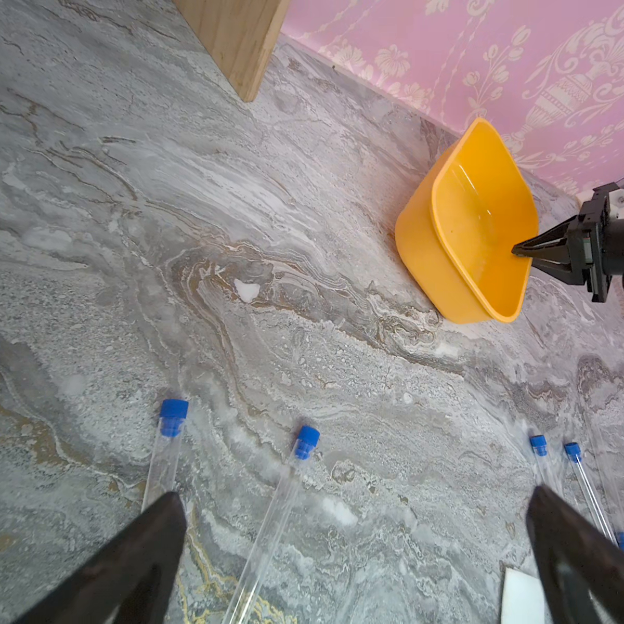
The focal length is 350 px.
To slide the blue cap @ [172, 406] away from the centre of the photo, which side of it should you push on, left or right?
right

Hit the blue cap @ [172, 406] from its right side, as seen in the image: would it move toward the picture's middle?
no

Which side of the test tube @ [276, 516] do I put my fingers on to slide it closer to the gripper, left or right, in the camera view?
left

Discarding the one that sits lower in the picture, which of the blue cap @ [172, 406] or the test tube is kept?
the blue cap

